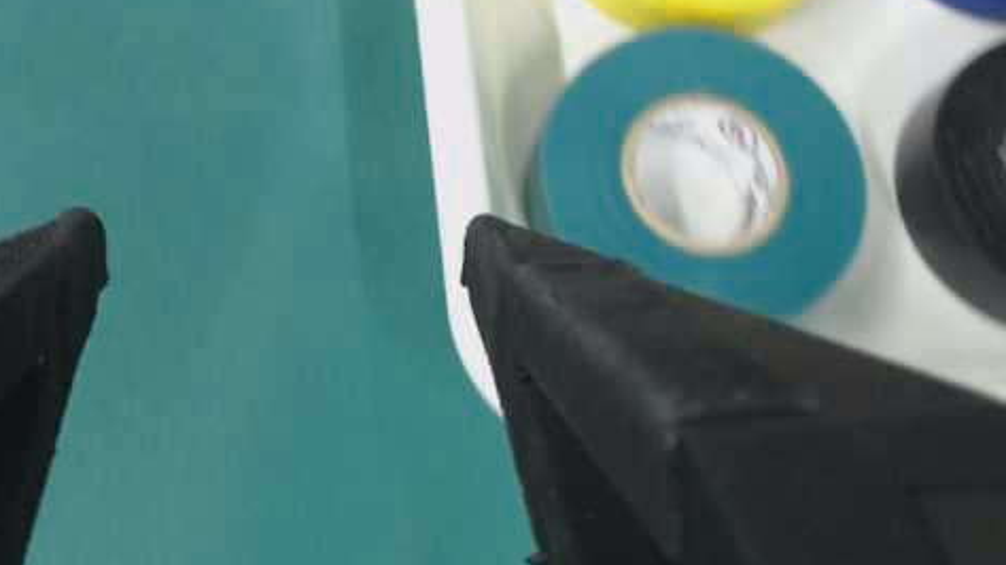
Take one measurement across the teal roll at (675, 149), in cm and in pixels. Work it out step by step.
Actual span ~ 7.1 cm
Edge pixels: (557, 104), (863, 221)
Span in the image = sqrt((863 - 557)**2 + (221 - 104)**2) = 328 px
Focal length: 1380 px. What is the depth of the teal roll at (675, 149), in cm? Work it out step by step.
Distance = focal length * actual span / span in the image = 1380 * 7.1 / 328 = 29.9 cm
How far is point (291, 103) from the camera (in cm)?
32.3
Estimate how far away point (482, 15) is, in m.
0.322
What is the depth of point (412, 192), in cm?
31.6
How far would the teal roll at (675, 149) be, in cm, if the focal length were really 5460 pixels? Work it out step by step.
Distance = focal length * actual span / span in the image = 5460 * 7.1 / 328 = 118.2 cm
